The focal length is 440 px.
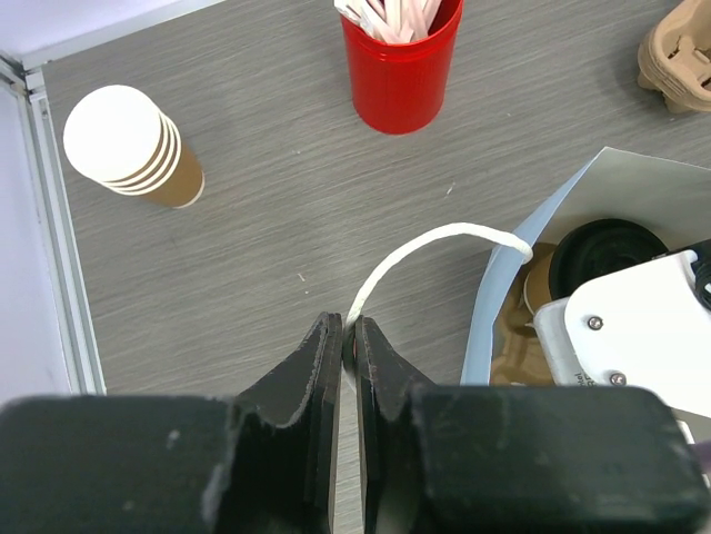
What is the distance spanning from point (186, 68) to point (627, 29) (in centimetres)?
52.1

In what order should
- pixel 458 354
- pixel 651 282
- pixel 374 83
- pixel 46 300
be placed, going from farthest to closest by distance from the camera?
1. pixel 46 300
2. pixel 458 354
3. pixel 374 83
4. pixel 651 282

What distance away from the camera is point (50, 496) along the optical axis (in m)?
0.029

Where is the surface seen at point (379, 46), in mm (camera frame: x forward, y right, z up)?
(352, 19, 181)

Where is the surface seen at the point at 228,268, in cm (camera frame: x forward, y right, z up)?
(48.6, -14.3, 0.1)

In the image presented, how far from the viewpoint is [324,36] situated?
0.524 meters

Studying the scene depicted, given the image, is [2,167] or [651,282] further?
[2,167]

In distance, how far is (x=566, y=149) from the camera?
0.477 m

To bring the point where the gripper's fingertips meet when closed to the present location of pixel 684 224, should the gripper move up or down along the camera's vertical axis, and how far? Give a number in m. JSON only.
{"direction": "up", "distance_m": 0.047}

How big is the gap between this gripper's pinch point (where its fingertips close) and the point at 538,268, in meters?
0.265

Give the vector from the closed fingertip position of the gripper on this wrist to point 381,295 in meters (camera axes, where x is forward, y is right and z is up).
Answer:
(0.317, 0.030, -0.009)

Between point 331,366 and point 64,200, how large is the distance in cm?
55.1

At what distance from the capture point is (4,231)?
0.496m

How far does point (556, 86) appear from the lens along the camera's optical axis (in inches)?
19.29

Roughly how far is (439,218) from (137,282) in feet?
1.136

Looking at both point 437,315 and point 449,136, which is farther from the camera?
point 449,136

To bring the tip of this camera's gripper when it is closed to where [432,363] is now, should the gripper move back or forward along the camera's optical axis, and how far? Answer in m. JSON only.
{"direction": "forward", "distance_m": 0.302}

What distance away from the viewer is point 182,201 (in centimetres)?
48.7

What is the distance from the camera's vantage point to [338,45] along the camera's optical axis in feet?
1.707

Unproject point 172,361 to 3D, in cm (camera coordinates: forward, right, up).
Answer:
(47.4, -20.0, -10.0)

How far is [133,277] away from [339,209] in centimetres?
24.6

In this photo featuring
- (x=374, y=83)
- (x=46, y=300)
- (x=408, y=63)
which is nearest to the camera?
(x=408, y=63)

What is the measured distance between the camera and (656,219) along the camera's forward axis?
0.945 feet

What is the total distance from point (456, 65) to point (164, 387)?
0.489 meters

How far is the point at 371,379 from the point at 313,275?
39.2cm

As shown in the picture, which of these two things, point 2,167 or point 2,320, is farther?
point 2,167

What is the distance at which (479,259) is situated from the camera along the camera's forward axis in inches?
18.30
